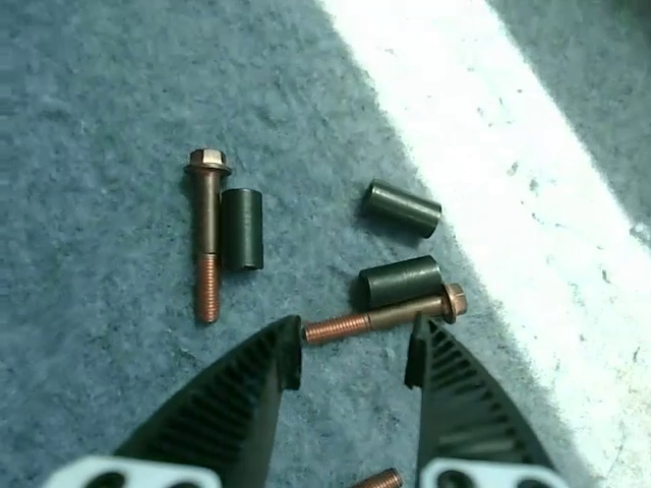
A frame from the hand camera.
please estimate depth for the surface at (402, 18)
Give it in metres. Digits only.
0.24

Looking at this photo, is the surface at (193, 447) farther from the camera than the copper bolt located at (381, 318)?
no

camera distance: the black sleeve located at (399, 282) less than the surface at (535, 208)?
yes

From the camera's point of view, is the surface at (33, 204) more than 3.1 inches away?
yes

